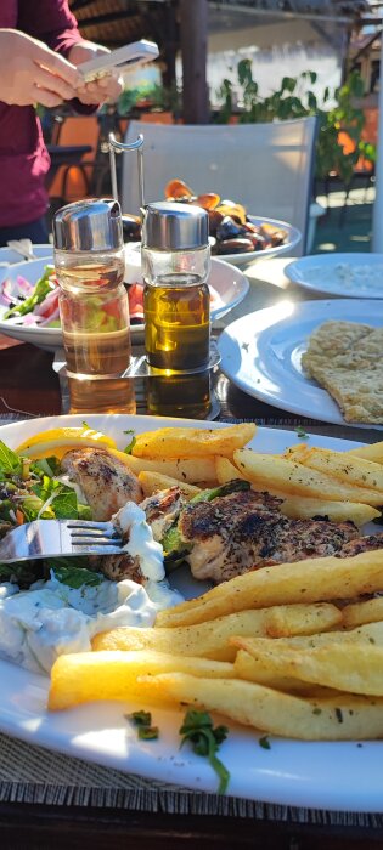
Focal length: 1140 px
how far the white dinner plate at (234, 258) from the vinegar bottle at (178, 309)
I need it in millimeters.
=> 384 mm
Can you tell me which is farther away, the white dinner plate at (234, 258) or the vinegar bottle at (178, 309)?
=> the white dinner plate
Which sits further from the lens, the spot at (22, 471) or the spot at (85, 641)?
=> the spot at (22, 471)
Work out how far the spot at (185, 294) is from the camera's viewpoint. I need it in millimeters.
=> 783 mm
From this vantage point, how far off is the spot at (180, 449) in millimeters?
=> 688 mm
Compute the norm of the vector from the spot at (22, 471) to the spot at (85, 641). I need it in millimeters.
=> 152 mm
